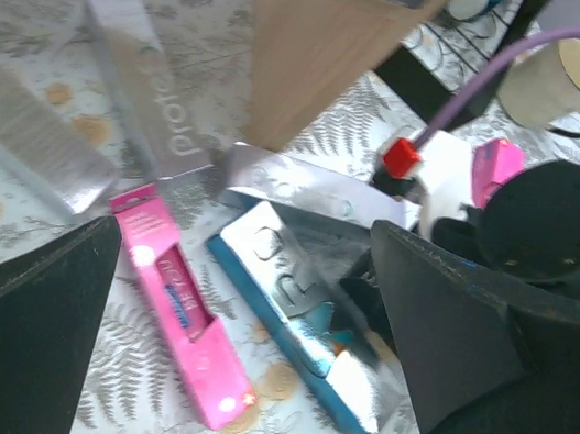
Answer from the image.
<question>I want to know the distance between the gripper fingertips and the pink box at <218, 386>. Use cm. Answer in JSON.</question>
<answer>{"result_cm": 18.4}</answer>
<question>Is the matching silver box at <157, 122> right of the gripper or left of it? Answer in JSON.</question>
<answer>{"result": "left"}</answer>
<question>The matching silver box at <157, 122>: still ahead of the fingertips after they advance 7 cm in the direction they face? Answer in JSON.</question>
<answer>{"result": true}</answer>
